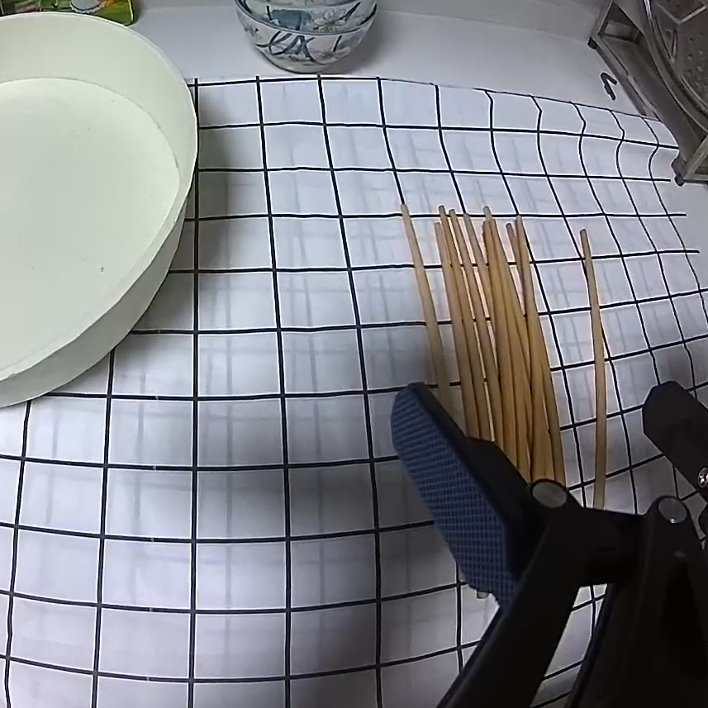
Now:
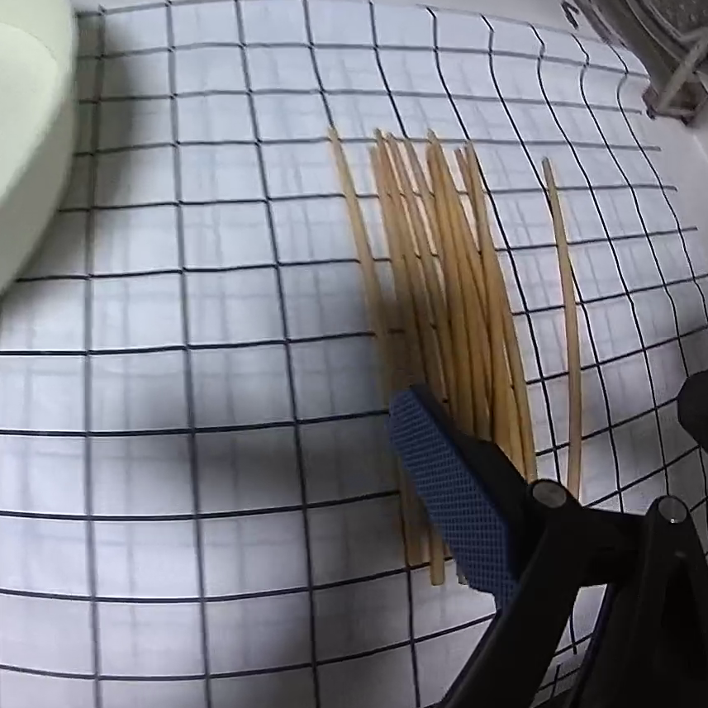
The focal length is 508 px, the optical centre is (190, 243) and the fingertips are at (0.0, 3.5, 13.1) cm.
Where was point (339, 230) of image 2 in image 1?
[409, 295]
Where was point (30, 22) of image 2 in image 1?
[137, 91]
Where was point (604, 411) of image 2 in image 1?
[625, 452]
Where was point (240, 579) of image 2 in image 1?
[320, 592]
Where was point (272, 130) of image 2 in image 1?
[352, 205]
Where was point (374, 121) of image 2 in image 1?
[438, 198]
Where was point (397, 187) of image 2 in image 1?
[458, 259]
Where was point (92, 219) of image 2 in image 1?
[198, 281]
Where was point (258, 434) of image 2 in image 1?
[340, 470]
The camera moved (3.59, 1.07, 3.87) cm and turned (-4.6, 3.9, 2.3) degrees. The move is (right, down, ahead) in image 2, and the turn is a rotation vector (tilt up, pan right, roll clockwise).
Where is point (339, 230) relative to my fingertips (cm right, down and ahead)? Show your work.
In image 1: (409, 295)
Lens distortion: too large to triangulate
Depth: about 25.9 cm
Right of the camera: about 7.9 cm
Down from the camera: about -0.7 cm
Offset = (right, down, depth) - fingertips = (7.9, -0.7, 25.9) - (0.0, 3.5, 13.1) = (7.9, -4.2, 12.8) cm
Between the fingers? no
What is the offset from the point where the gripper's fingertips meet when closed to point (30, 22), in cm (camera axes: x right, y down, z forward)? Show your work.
In image 1: (137, 91)
Lens distortion: too large to triangulate
Depth: about 29.5 cm
Right of the camera: about -10.3 cm
Down from the camera: about -14.3 cm
Offset = (right, down, depth) - fingertips = (-10.3, -14.3, 29.5) - (0.0, 3.5, 13.1) = (-10.3, -17.8, 16.4) cm
Between the fingers? no
